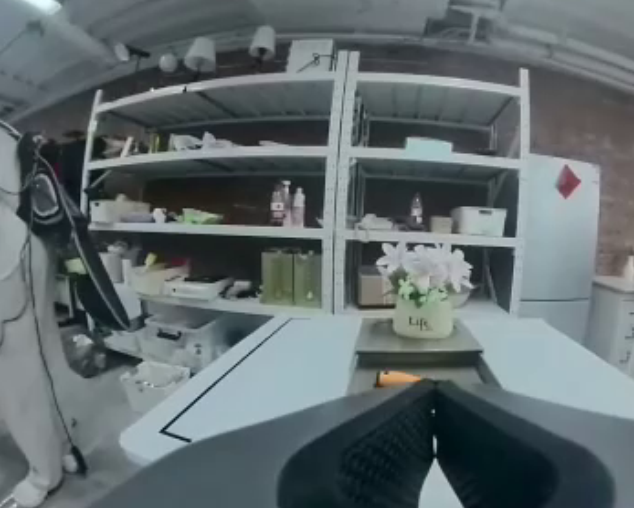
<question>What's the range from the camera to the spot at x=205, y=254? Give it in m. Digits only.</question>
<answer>2.3</answer>
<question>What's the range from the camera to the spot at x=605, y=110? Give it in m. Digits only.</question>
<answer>1.3</answer>
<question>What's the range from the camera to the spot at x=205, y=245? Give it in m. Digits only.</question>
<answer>2.3</answer>
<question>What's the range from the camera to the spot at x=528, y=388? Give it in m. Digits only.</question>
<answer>0.3</answer>
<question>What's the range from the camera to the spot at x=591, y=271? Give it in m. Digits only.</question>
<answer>1.1</answer>
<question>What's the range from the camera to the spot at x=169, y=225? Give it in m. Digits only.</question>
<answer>1.7</answer>
